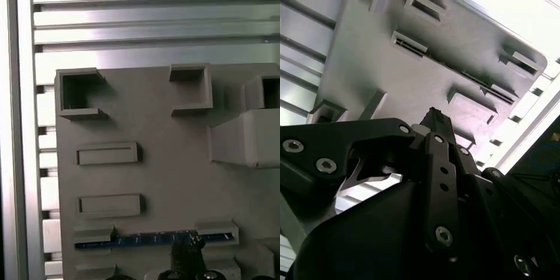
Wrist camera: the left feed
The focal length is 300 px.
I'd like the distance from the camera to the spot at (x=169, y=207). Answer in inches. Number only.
11
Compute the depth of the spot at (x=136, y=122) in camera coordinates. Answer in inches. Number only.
11
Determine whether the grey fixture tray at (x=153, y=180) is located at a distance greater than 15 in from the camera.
no
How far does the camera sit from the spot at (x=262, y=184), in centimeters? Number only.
27
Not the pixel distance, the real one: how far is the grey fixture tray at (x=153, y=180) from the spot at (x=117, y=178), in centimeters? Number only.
3
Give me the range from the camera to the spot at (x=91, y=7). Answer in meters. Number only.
0.29
